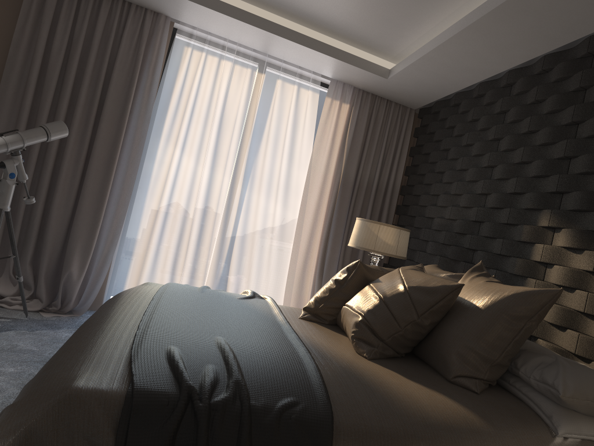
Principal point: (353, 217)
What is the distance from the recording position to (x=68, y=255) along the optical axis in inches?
152

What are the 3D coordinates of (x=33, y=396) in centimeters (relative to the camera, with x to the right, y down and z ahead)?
(-83, 46, 133)

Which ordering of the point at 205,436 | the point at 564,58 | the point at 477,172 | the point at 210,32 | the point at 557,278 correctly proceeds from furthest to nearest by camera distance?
the point at 210,32
the point at 477,172
the point at 564,58
the point at 557,278
the point at 205,436

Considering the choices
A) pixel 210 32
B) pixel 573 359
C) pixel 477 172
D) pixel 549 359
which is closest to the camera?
pixel 549 359

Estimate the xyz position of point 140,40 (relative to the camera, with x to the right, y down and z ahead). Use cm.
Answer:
(-173, -144, 414)

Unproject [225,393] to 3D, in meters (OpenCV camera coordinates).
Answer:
(-0.36, 0.49, 1.43)

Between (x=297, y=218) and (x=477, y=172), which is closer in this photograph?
(x=477, y=172)

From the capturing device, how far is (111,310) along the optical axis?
2.14 metres

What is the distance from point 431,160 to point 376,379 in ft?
9.78

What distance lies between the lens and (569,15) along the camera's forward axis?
107 inches

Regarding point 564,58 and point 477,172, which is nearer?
point 564,58

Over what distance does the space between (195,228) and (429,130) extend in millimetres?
2310

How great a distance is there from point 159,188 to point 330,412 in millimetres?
3291

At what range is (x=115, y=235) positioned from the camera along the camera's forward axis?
4110 millimetres

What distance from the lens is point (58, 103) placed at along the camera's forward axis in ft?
12.8

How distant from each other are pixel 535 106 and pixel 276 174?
7.82 ft

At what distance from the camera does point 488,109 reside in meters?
3.84

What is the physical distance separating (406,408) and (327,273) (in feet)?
10.7

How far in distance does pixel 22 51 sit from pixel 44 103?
1.32ft

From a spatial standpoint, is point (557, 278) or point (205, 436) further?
point (557, 278)

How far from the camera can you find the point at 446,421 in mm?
1666

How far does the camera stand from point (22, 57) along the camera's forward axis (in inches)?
150

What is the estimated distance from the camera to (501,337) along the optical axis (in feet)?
6.73
